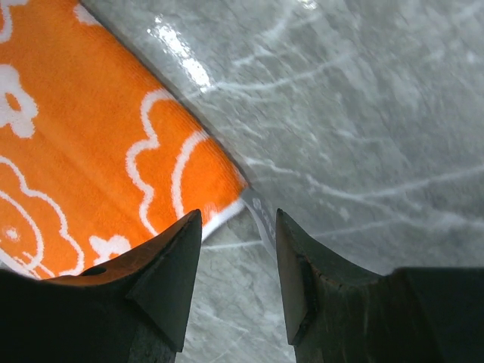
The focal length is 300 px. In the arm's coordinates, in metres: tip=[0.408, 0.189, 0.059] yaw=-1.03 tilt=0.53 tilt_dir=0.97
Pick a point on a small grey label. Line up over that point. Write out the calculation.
Small grey label: pixel (254, 200)
Where the gripper would land: (256, 184)
Gap right in the picture ≈ -0.001 m
Gap up in the picture ≈ -0.010 m
Picture right, in the arm's axes = (cos(yaw), sin(yaw)) = (cos(-1.03), sin(-1.03)) = (0.515, -0.857)
Picture up, in the arm's axes = (-sin(yaw), cos(yaw)) = (0.857, 0.515)
Move = gap right × picture right + gap up × picture up = -0.001 × (0.515, -0.857) + (-0.010) × (0.857, 0.515) = (-0.009, -0.004) m
Goal = tip + move = (0.408, 0.189) + (-0.009, -0.004) = (0.399, 0.185) m
Distance to move = √((-0.009)² + (-0.004)²) = 0.010 m
Lined up before the move (within 0.02 m)? 0.010 < 0.02, so yes
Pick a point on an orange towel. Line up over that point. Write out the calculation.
Orange towel: pixel (107, 160)
Where the gripper would land: (256, 184)
Gap right in the picture ≈ -0.101 m
Gap up in the picture ≈ 0.010 m
Picture right, in the arm's axes = (cos(yaw), sin(yaw)) = (cos(-1.03), sin(-1.03)) = (0.515, -0.857)
Picture up, in the arm's axes = (-sin(yaw), cos(yaw)) = (0.857, 0.515)
Move = gap right × picture right + gap up × picture up = -0.101 × (0.515, -0.857) + 0.010 × (0.857, 0.515) = (-0.043, 0.092) m
Goal = tip + move = (0.408, 0.189) + (-0.043, 0.092) = (0.365, 0.281) m
Distance to move = √((-0.043)² + 0.092²) = 0.102 m
Lined up before the move (within 0.02 m)? 0.102 ≥ 0.02, so no
